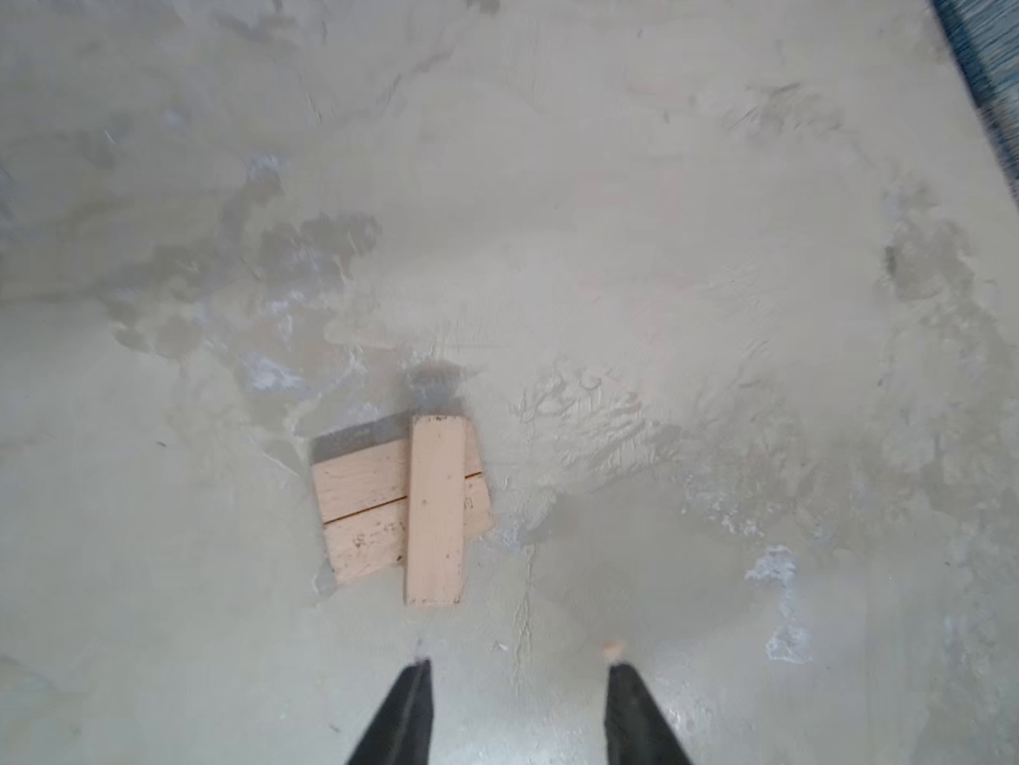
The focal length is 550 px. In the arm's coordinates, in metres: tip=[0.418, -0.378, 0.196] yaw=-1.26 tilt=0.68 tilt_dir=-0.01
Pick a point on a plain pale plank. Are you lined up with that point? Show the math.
Plain pale plank: at (434, 520)
Where the gripper would land, going straight down: (429, 516)
Error right in the image ≈ 0.001 m
Error up in the image ≈ -0.003 m
Image right, in the arm's axes = (cos(yaw), sin(yaw)) = (cos(-1.26), sin(-1.26)) = (0.306, -0.952)
Image up, in the arm's axes = (-sin(yaw), cos(yaw)) = (0.952, 0.306)
Move = error right × image right + error up × image up = 0.001 × (0.306, -0.952) + (-0.003) × (0.952, 0.306) = (-0.003, -0.002) m
Goal = tip + move = (0.418, -0.378) + (-0.003, -0.002) = (0.415, -0.380) m
Length of the move = √((-0.003)² + (-0.002)²) = 0.004 m
Lined up (within 0.02 m)? 0.004 < 0.02, so yes
